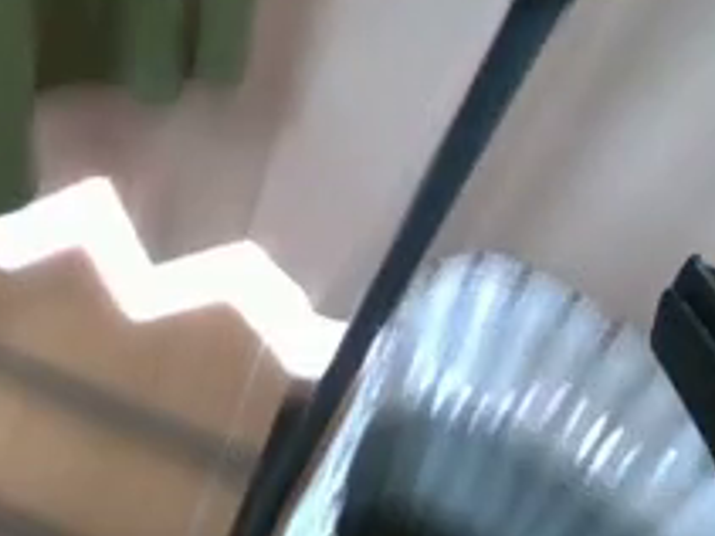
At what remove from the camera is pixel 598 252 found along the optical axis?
113.1 centimetres

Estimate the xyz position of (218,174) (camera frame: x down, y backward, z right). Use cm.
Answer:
(-9.3, -112.9, -14.3)

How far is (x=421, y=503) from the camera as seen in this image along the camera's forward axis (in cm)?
98.1

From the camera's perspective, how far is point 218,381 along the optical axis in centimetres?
111.6

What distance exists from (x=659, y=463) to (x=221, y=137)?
1.657 feet

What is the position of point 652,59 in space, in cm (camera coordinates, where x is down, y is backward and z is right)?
(-16.2, -93.0, 22.8)

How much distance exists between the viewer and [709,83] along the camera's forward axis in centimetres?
94.1

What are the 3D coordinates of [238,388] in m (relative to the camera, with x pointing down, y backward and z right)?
(0.124, -1.120, -0.122)

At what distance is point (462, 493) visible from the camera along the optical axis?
97.0 cm

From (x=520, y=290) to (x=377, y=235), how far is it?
14.60 inches

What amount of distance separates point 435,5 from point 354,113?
0.471ft

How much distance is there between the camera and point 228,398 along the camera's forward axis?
3.644 ft

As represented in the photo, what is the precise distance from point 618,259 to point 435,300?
1.175ft

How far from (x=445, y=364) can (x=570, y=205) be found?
28.0 cm

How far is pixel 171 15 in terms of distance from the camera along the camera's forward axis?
792mm

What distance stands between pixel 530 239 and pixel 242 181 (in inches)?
11.43

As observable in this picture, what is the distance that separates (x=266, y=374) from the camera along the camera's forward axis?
3.720 ft

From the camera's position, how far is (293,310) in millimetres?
1178
